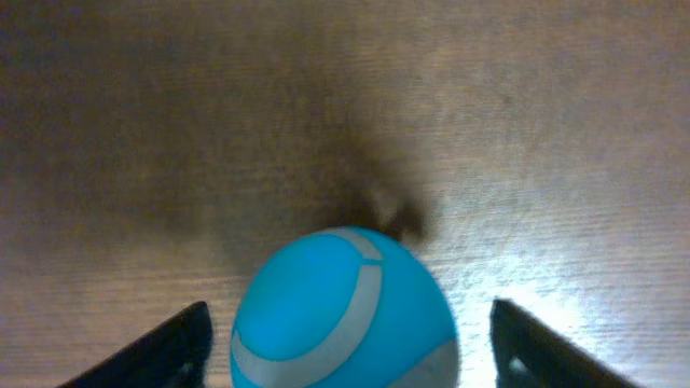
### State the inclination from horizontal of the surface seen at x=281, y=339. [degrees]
~36 deg

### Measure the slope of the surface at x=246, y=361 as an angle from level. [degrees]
~45 deg

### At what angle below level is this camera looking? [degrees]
~80 deg

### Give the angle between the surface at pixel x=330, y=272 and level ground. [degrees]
~52 deg

